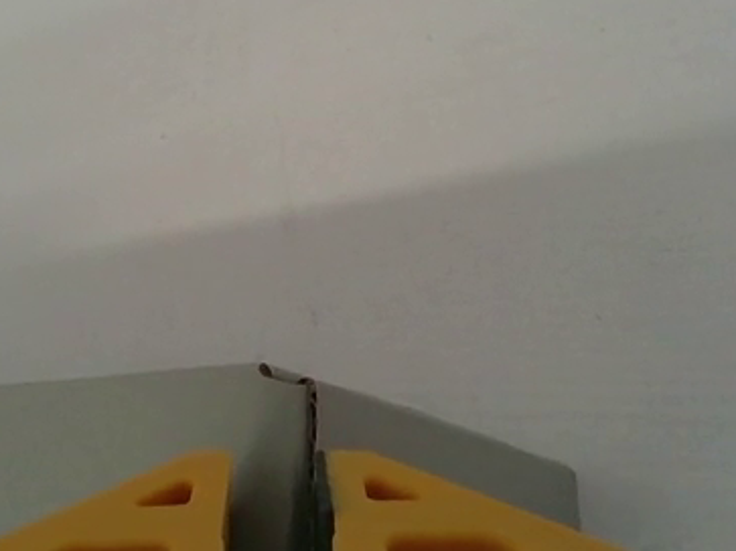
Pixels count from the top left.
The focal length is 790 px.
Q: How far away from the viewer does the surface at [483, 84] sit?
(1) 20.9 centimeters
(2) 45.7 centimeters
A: 1
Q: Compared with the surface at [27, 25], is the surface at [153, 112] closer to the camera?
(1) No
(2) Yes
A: 2
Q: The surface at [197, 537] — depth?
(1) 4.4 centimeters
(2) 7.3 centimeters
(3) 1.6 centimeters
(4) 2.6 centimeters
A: 2
